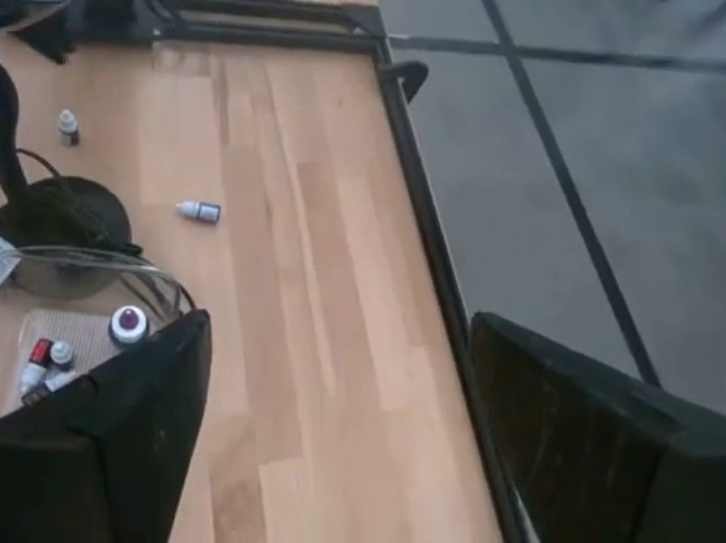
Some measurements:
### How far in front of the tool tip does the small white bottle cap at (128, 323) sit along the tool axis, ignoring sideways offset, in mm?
268 mm

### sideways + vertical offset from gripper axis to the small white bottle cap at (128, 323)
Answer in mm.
left 141 mm and down 135 mm

